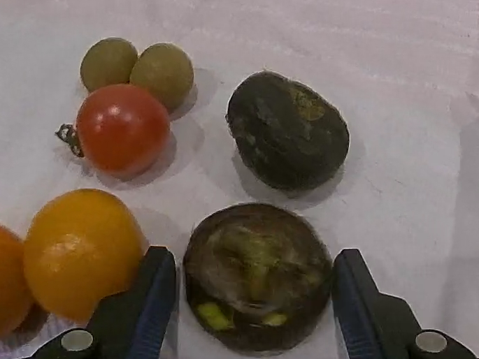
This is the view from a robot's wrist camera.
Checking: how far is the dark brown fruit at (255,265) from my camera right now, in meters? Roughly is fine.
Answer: 0.10 m
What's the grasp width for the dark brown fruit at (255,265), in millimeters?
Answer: 37 mm
